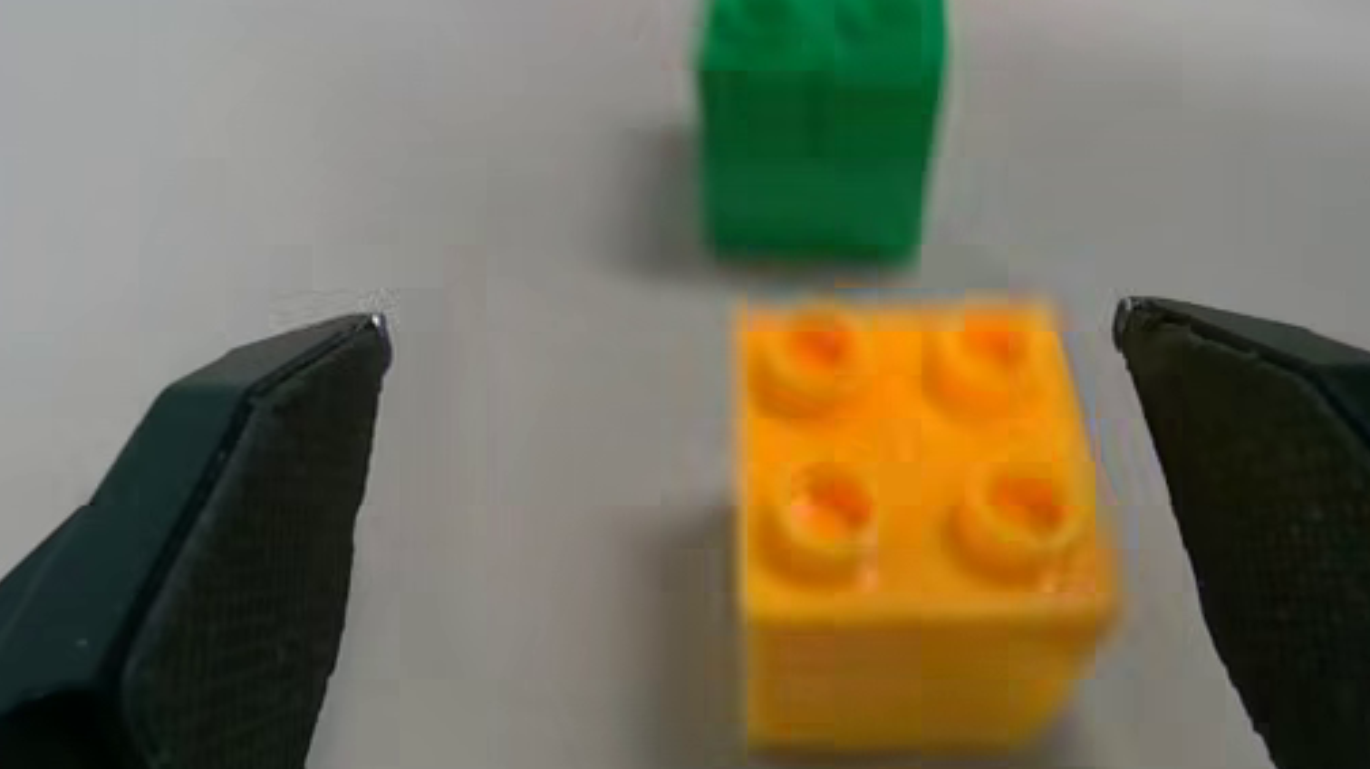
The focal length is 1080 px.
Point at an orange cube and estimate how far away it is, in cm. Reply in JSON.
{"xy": [928, 571], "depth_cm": 8.7}
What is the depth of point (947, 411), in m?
0.10
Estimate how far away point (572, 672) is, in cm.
10.6
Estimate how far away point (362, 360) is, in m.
0.09
